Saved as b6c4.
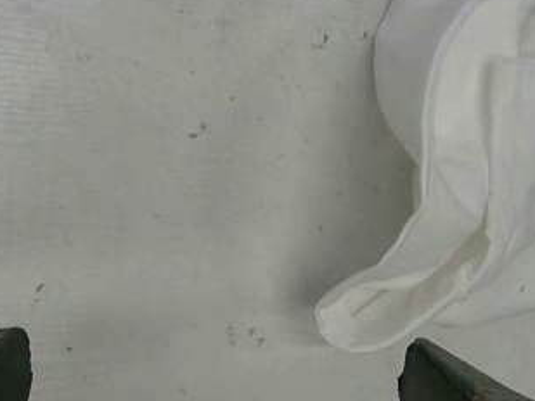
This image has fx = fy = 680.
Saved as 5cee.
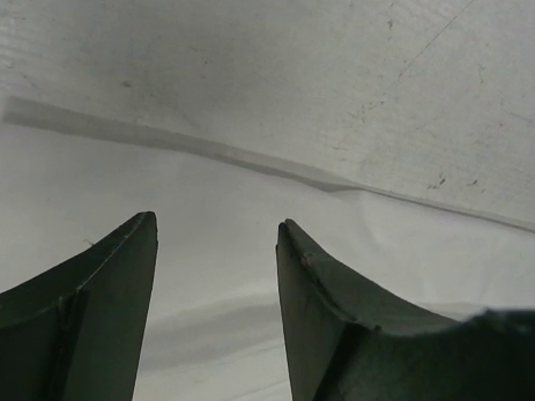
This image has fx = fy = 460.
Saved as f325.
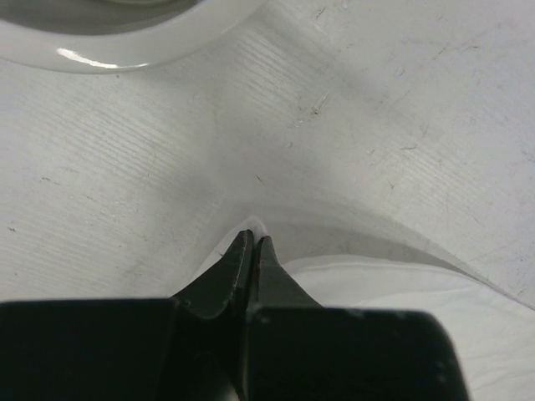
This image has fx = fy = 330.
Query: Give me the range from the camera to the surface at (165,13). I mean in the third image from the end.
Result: Approximately 309 millimetres.
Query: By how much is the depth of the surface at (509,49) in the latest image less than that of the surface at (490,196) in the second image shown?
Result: 112 millimetres.
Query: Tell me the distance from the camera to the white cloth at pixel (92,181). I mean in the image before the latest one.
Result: Approximately 188 millimetres.
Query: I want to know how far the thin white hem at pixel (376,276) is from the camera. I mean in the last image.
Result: Approximately 224 millimetres.
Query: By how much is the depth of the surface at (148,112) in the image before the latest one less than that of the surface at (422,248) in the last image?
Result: 39 millimetres.
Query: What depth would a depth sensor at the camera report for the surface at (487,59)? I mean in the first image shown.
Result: Approximately 351 millimetres.
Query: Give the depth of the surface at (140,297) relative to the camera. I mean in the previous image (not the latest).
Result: Approximately 126 millimetres.
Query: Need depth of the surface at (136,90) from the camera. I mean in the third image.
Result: Approximately 153 millimetres.
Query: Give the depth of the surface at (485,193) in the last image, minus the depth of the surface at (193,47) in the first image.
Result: -109 millimetres.
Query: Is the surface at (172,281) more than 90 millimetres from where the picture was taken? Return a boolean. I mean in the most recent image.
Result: True
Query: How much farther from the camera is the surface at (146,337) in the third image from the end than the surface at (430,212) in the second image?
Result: 41 millimetres.
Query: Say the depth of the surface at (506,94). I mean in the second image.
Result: Approximately 239 millimetres.
